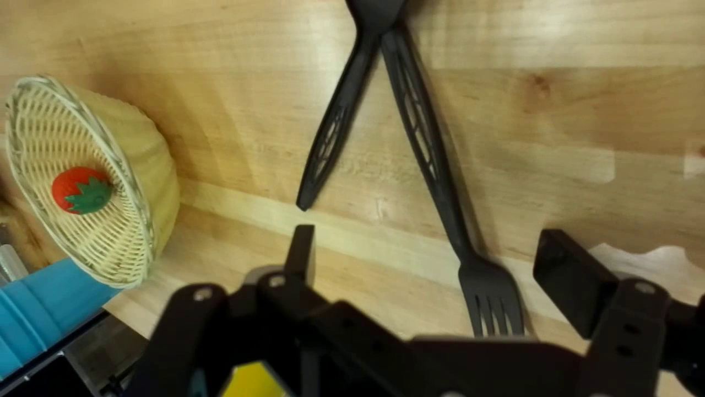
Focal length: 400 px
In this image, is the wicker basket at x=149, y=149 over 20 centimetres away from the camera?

yes

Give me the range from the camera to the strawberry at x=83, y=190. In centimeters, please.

34.8 centimetres

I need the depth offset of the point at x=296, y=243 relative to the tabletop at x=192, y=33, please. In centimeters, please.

-8.0 centimetres

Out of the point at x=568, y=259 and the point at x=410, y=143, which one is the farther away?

the point at x=410, y=143

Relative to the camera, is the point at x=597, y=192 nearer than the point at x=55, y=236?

yes

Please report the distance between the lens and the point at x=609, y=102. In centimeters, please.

12.3 centimetres

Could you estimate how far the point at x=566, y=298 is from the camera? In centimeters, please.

13.8 centimetres

